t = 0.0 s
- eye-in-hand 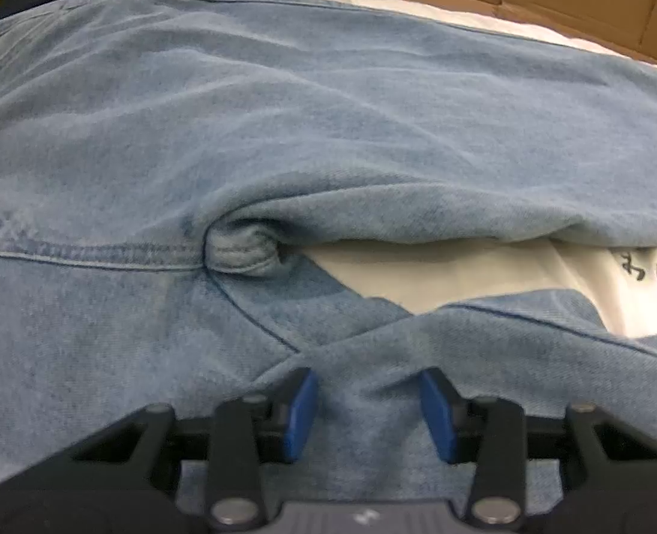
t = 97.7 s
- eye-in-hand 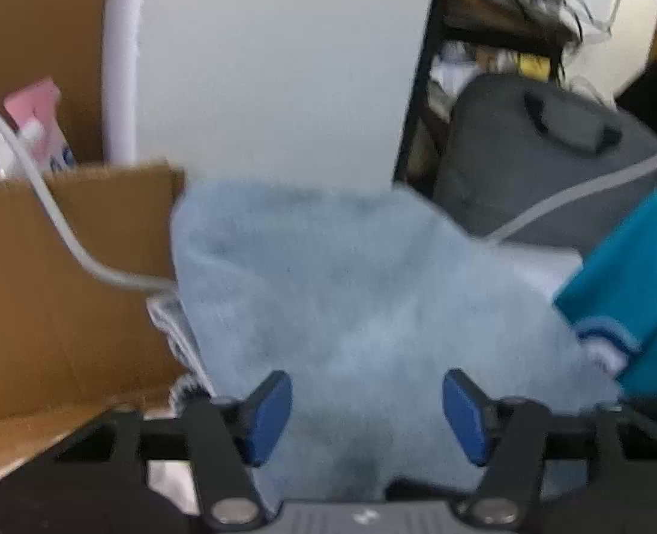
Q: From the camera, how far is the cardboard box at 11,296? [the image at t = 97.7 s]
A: About 26.5 cm
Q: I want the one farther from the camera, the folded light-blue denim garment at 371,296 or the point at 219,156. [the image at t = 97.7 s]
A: The point at 219,156
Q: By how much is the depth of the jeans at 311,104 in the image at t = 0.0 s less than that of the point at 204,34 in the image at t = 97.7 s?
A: 5.1 cm
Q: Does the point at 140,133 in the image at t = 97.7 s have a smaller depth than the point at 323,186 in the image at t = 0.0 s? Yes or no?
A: No
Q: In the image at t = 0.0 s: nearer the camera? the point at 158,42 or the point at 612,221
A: The point at 612,221
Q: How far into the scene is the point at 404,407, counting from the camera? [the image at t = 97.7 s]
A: About 22.7 cm
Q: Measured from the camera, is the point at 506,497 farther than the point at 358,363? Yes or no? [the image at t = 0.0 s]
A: No
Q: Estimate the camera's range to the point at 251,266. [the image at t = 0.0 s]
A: About 15.9 cm
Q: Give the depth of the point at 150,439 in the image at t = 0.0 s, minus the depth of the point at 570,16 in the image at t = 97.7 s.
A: -51.6 cm
